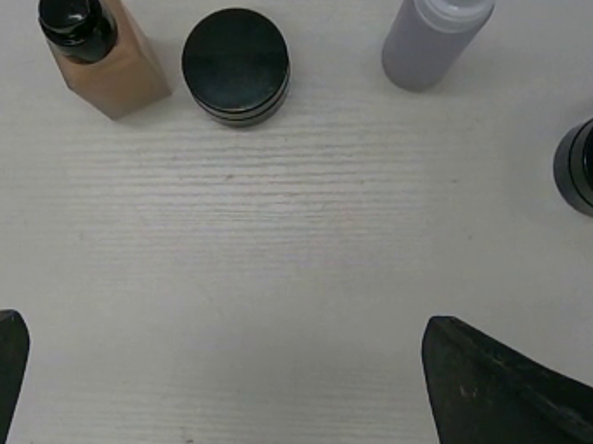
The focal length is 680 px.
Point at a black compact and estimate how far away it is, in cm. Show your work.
Position in the image: (234, 54)
Opposite edges: (191, 91), (283, 44)
Size in the image = sqrt((283 - 191)^2 + (91 - 44)^2) = 103 px
Physical size: about 4.3 cm
Distance = focal length * physical size / size in the image = 680 * 4.3 / 103 = 28.4 cm
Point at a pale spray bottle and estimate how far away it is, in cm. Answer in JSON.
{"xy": [446, 11], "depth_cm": 22.3}
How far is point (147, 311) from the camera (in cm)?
31.2
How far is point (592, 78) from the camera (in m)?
0.301
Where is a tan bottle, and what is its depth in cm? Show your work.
Position in the image: (108, 63)
Opposite edges: (57, 64), (139, 27)
Size in the image = sqrt((139 - 57)^2 + (64 - 27)^2) = 90 px
Physical size: about 3.3 cm
Distance = focal length * physical size / size in the image = 680 * 3.3 / 90 = 24.9 cm
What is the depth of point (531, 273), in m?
0.302
